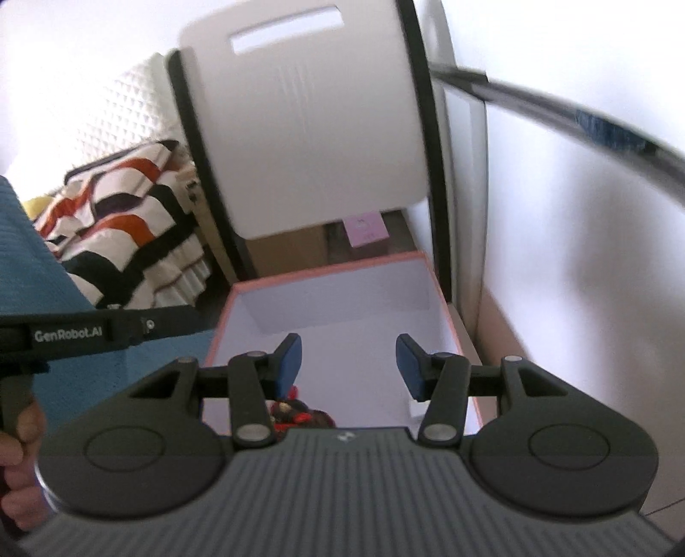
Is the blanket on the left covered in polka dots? No, the blanket has stripes rather than polka dots.
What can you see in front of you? My black gripper is in front of an open white box with a pink rim holding a red and black item and a small white item, with a pale board standing behind it, a striped blanket on the left and a white wall on the right.
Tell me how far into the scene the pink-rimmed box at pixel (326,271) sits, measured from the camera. ~49.4 centimetres
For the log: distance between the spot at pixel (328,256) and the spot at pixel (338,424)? ~91.6 centimetres
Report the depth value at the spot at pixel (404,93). ~37.7 centimetres
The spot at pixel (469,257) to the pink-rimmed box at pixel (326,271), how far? ~21.8 centimetres
